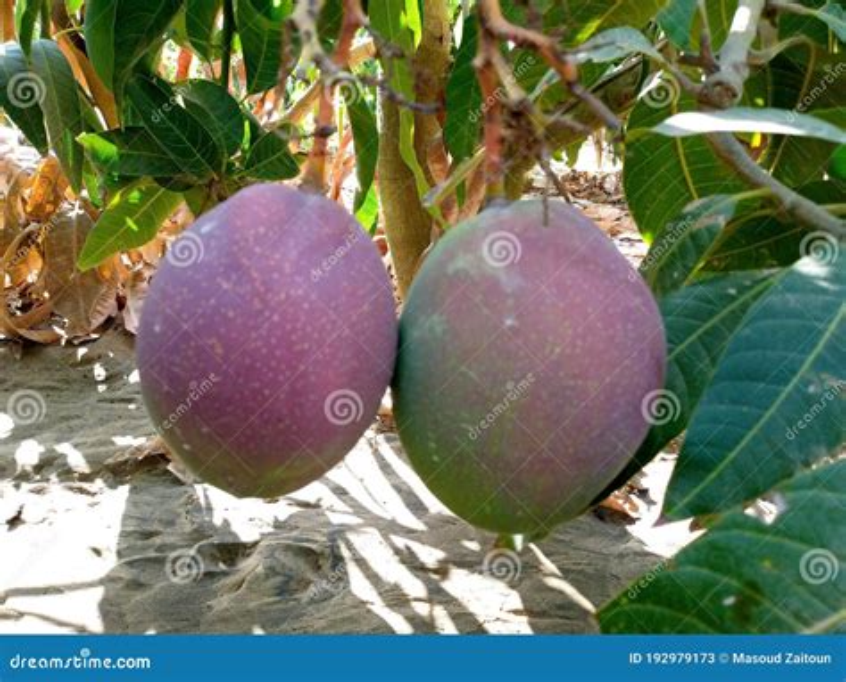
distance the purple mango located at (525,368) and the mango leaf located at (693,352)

about 132 mm

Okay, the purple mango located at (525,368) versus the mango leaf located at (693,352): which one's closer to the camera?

the purple mango

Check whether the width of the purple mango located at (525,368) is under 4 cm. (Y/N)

N

